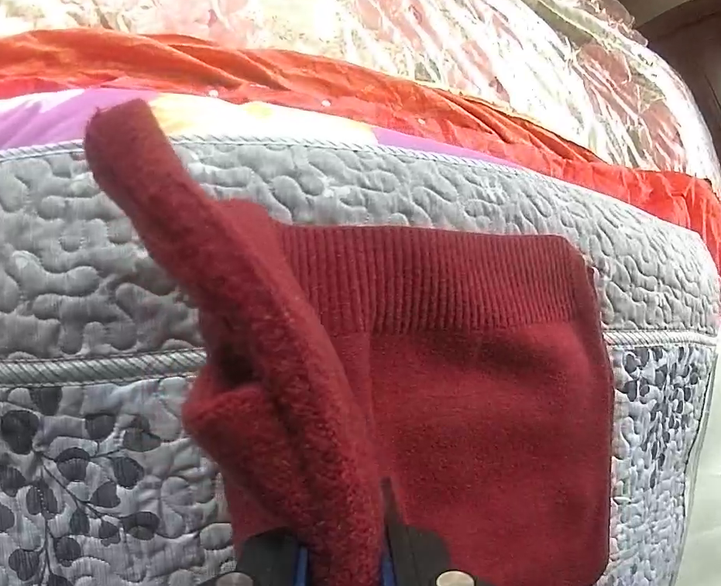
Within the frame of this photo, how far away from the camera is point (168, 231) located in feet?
0.295

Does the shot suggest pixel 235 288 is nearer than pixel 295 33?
Yes

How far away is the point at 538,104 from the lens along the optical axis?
0.825m

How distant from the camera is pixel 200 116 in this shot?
33.0cm

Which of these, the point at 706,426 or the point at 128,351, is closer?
the point at 128,351

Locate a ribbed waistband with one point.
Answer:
(436, 279)

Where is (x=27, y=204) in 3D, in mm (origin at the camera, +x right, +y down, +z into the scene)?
(-212, -66, 249)

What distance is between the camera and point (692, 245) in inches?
20.18

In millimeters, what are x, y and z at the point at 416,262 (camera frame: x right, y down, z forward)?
(36, -20, 306)

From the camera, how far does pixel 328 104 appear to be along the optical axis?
61.0 centimetres

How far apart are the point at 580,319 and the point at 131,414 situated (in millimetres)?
342

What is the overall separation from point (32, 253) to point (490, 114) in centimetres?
71.4

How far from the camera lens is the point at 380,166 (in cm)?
34.2

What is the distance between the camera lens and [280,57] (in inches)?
23.91

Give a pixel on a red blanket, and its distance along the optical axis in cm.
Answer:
(266, 62), 59.3 cm

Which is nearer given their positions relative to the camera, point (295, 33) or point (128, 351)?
point (128, 351)

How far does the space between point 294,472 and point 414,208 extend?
27.5 centimetres

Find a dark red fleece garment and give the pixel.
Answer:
(498, 433)

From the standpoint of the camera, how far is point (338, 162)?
0.331 meters

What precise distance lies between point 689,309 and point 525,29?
715 millimetres
